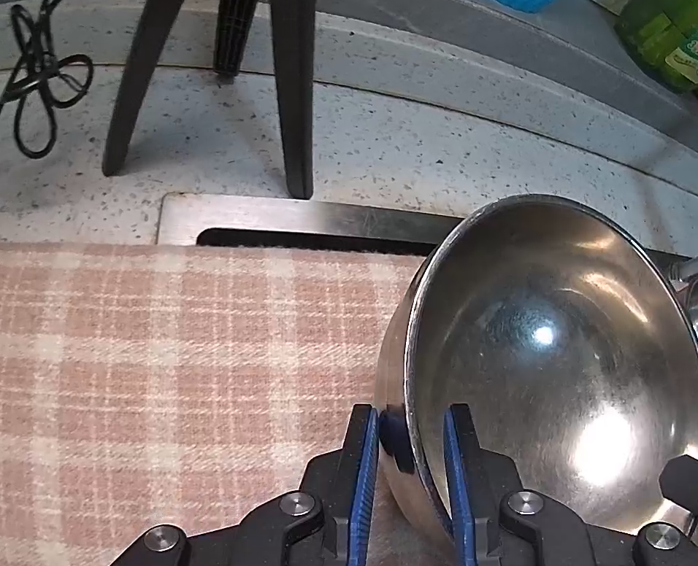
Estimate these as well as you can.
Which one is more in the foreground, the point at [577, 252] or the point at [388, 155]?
The point at [577, 252].
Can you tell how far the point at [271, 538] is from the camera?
0.070 m.
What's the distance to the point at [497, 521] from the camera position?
0.071 m.
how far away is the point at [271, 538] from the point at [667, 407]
0.173 m.
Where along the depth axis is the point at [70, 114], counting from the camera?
0.218 m.
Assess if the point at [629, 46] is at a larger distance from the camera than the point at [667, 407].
Yes.
